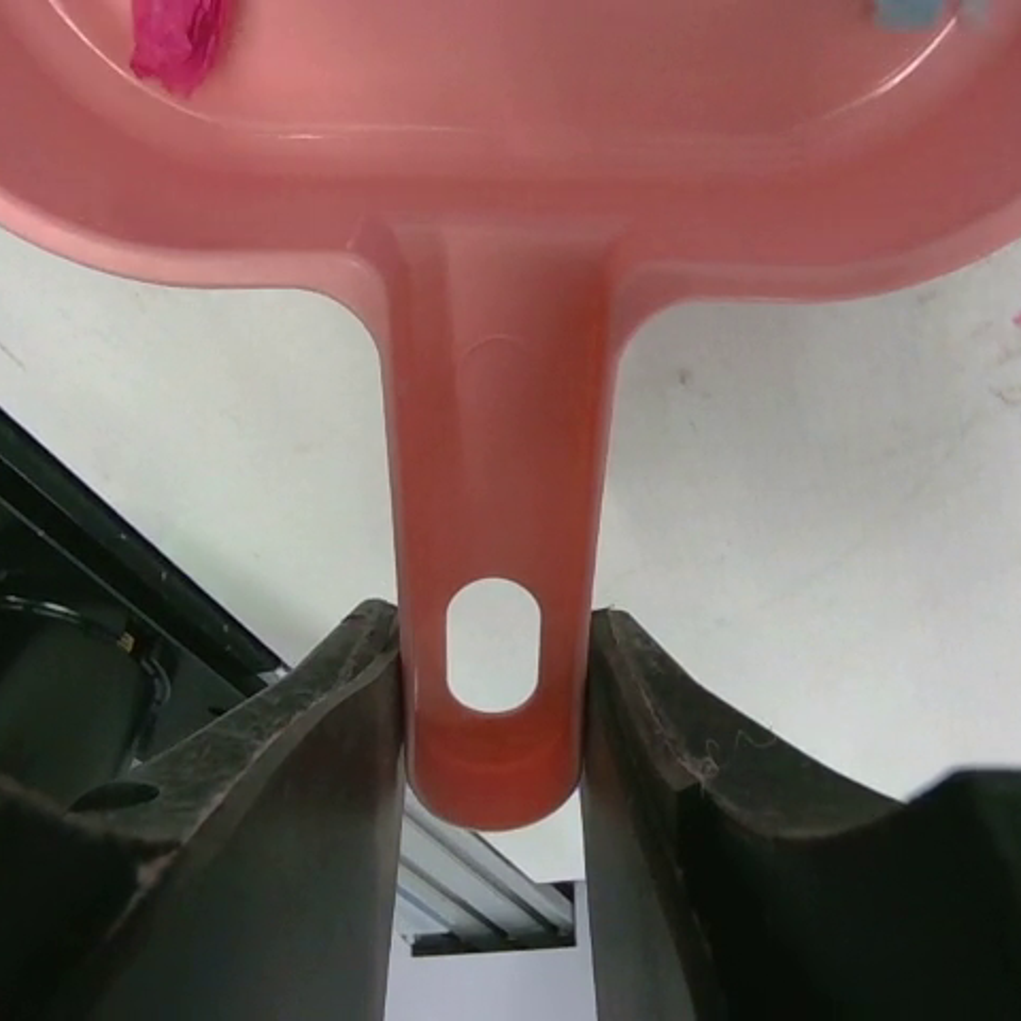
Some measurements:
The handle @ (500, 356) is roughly 2.4 cm across.
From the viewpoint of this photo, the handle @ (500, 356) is 10.3 cm away.
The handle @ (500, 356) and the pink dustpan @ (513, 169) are 2.7 cm apart.
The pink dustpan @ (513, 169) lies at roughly 11.3 cm from the camera.
